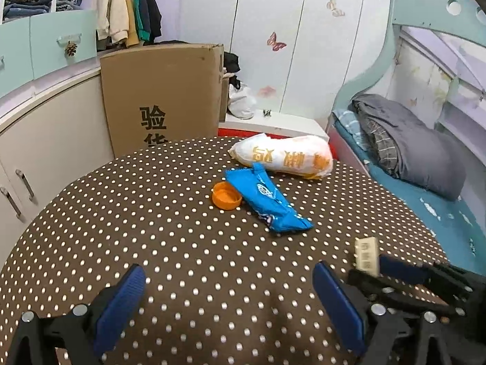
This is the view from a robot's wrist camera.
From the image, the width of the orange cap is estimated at 3 cm.
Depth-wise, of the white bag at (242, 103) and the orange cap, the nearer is the orange cap.
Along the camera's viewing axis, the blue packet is 22 cm out.
